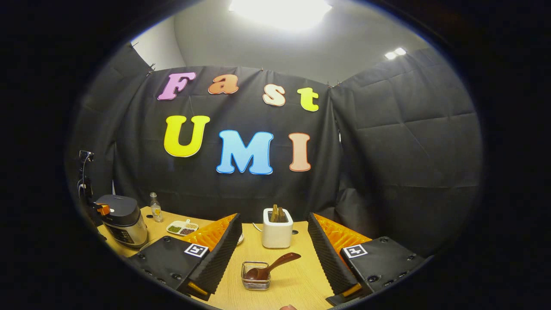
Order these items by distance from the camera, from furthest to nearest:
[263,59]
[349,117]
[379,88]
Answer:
1. [263,59]
2. [349,117]
3. [379,88]

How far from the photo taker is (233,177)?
0.887 m

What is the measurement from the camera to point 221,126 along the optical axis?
886 mm

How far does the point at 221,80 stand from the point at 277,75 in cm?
53.4

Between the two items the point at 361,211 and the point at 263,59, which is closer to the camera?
the point at 361,211

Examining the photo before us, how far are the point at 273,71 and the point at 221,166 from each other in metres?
1.087

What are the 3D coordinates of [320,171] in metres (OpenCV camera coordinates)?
(0.363, 0.125, 1.054)

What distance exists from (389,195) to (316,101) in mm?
1092

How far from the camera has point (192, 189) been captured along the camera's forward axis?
0.787m

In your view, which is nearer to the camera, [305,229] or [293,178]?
[305,229]

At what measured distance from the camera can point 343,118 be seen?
3.356 ft

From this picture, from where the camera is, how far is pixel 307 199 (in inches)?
40.59

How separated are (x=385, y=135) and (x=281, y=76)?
106.3cm

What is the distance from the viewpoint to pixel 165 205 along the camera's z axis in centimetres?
69.2

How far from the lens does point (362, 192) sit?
2.628ft

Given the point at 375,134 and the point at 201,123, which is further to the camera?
the point at 201,123

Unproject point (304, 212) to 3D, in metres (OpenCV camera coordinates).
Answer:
(0.239, 0.498, 1.015)

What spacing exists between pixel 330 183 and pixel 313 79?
1.254m

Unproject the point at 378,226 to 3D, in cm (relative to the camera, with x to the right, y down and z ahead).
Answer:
(66.0, 49.9, 57.8)

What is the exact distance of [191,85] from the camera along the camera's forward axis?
0.831 metres

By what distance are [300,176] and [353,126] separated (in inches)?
23.98

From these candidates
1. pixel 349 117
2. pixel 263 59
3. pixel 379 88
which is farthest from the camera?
pixel 263 59

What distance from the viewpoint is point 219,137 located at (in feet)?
2.872
